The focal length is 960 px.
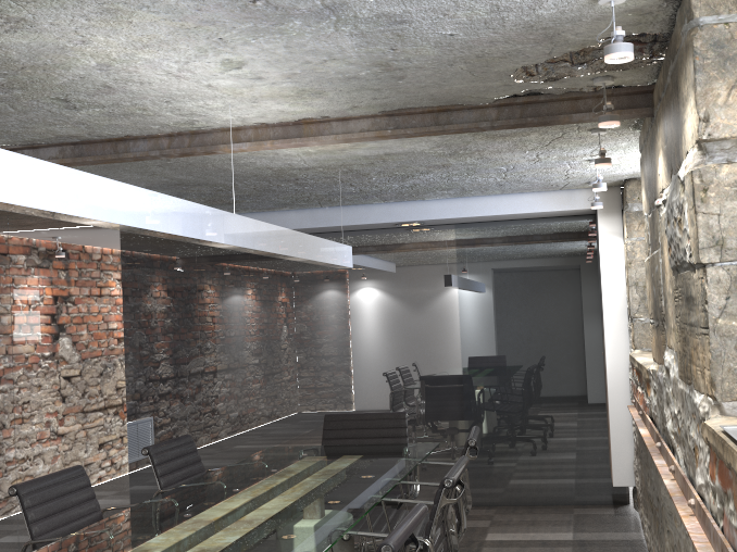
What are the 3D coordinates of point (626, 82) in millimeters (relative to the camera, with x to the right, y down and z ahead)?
(919, -691, 3414)

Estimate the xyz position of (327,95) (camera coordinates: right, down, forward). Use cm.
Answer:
(-14, -64, 342)

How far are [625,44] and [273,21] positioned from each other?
3.01 ft

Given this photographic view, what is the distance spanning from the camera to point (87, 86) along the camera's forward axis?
315 centimetres

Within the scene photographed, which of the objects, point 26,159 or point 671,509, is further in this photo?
point 671,509

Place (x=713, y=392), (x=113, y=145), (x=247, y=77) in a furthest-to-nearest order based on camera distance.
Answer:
(x=113, y=145) > (x=247, y=77) > (x=713, y=392)

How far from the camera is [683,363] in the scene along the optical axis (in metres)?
2.93

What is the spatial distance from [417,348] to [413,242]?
0.76 metres

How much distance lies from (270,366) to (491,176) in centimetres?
249

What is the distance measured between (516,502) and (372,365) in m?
1.41

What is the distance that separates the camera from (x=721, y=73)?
91.0 inches

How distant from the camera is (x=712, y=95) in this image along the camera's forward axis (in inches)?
91.0

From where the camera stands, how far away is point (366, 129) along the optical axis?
3.79 m

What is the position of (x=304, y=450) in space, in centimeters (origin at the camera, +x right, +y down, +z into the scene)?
(-32, 88, 488)

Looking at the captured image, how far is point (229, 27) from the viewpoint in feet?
8.54

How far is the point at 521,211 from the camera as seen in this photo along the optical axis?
6.41m

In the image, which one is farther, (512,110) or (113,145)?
(113,145)

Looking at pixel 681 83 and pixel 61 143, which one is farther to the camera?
pixel 61 143

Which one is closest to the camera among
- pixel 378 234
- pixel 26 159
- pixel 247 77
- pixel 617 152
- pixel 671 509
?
pixel 26 159

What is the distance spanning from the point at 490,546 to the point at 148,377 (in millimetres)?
3087

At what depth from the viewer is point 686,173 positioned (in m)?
2.45

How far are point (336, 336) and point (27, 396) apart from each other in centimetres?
216

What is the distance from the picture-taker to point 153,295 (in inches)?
291
